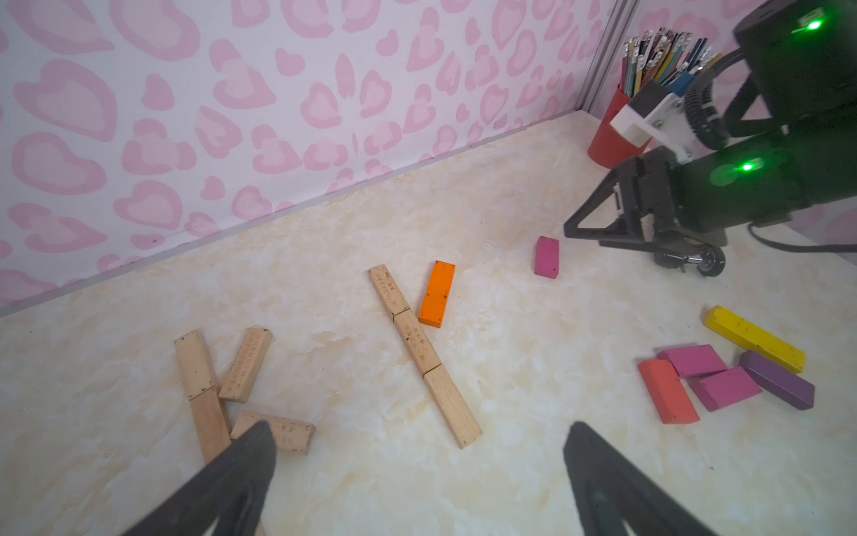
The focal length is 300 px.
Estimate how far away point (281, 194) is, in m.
0.505
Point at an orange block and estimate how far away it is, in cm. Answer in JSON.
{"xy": [433, 309], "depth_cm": 37.5}
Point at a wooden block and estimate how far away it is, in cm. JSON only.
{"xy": [236, 389], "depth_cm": 31.4}
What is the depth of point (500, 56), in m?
0.549
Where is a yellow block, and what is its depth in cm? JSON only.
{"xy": [748, 336], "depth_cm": 36.0}
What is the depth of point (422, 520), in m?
0.265
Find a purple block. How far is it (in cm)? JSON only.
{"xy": [772, 376], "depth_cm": 33.1}
